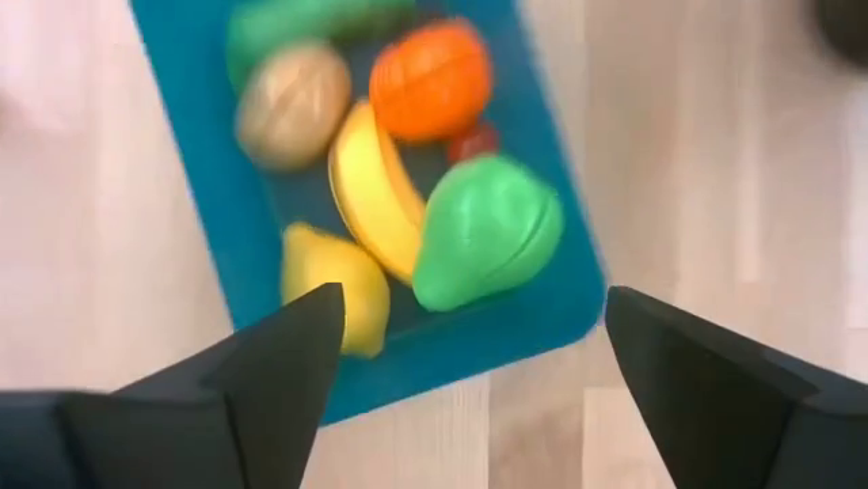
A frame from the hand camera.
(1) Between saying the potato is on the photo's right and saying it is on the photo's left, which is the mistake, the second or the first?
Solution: the first
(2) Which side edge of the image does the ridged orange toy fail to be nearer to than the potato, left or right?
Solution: left
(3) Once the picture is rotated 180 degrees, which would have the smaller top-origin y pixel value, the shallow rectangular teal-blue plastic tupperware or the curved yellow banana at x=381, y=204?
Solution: the shallow rectangular teal-blue plastic tupperware
